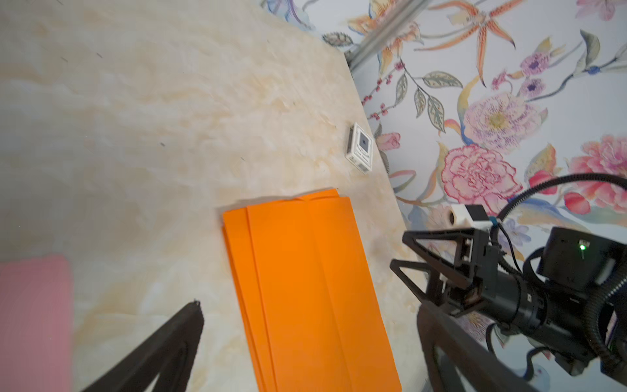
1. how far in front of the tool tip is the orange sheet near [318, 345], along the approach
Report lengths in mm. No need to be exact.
99 millimetres.
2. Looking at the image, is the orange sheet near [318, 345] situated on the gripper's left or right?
Right.
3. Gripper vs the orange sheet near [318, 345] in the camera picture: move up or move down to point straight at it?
Down.
